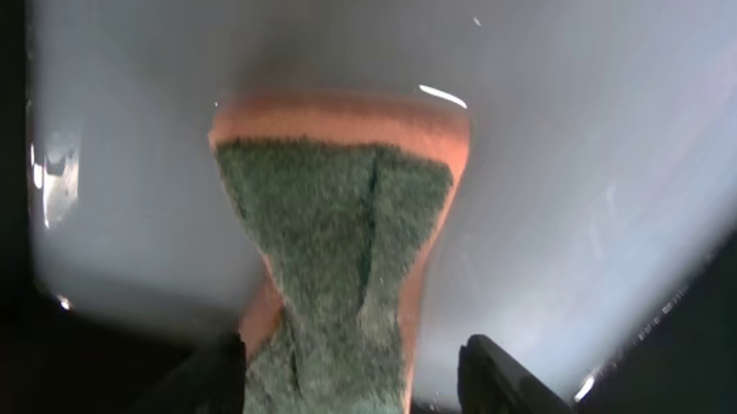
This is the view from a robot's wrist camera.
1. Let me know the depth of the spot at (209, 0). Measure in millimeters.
92mm.
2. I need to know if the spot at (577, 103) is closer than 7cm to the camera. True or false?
False.
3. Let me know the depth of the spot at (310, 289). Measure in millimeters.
97mm.
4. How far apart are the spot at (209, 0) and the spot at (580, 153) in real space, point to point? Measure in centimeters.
8.8cm.
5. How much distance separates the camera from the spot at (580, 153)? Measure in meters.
0.108m.
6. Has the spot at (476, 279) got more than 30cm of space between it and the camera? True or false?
False.
